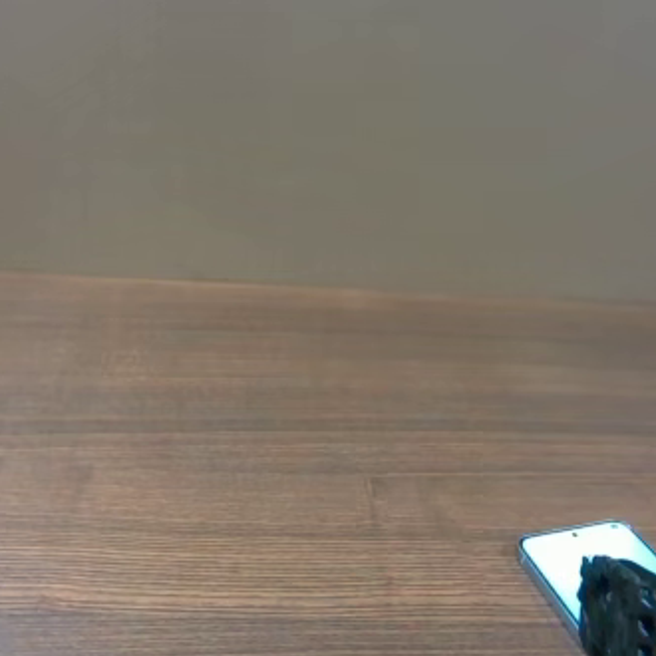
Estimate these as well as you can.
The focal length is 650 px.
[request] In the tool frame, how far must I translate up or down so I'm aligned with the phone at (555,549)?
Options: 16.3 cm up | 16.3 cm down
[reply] 16.3 cm down
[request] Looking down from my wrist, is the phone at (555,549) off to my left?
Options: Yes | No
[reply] No
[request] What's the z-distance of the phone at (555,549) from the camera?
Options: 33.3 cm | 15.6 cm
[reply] 33.3 cm
